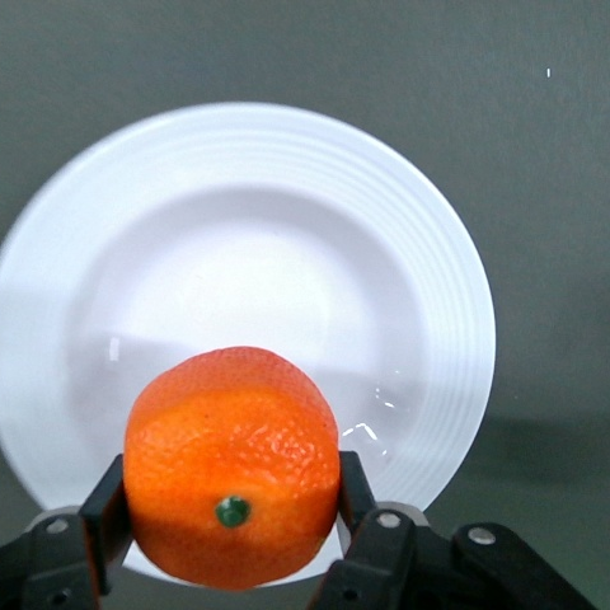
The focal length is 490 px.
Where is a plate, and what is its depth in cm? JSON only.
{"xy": [216, 225], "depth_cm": 21.6}
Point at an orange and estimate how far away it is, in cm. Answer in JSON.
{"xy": [233, 437], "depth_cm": 12.4}
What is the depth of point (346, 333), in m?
0.24
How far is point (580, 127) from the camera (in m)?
0.23
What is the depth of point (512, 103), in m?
0.23
